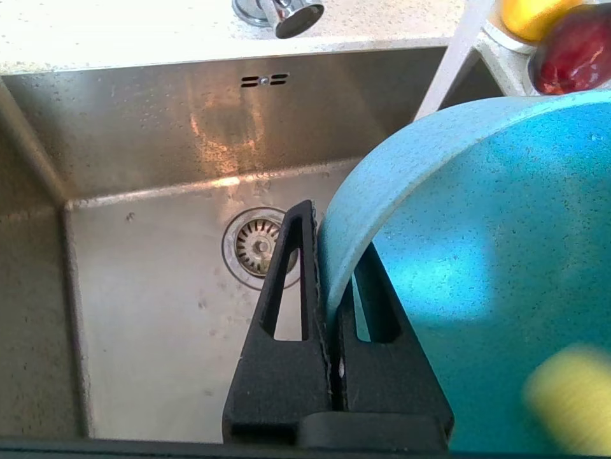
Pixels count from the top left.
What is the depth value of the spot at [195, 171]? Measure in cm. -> 47.4 centimetres.
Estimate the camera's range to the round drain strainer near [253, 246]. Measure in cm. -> 50.1 centimetres.
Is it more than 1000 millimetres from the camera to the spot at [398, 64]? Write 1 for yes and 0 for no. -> 0
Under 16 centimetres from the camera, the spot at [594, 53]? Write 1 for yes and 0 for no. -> 0
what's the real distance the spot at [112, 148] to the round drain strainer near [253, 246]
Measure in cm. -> 19.2 centimetres.
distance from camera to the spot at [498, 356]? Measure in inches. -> 6.2 inches.
